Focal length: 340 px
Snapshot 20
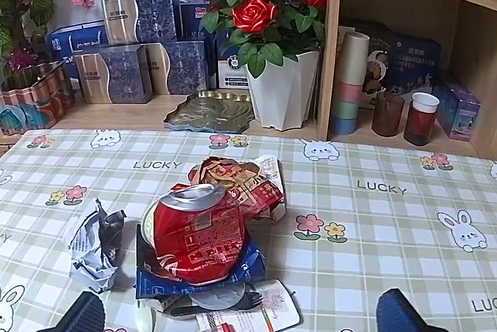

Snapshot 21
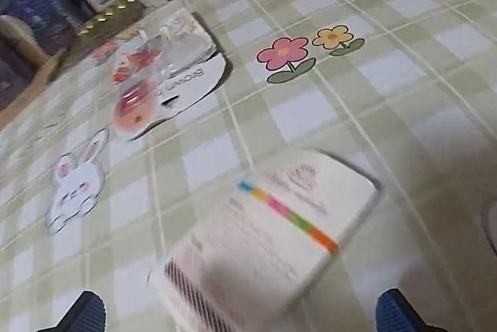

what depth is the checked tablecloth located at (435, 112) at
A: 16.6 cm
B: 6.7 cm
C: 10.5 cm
A
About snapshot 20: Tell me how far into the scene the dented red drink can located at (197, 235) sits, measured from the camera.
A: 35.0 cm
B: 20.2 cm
A
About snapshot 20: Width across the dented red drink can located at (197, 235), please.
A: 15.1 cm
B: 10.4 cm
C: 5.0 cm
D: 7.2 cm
B
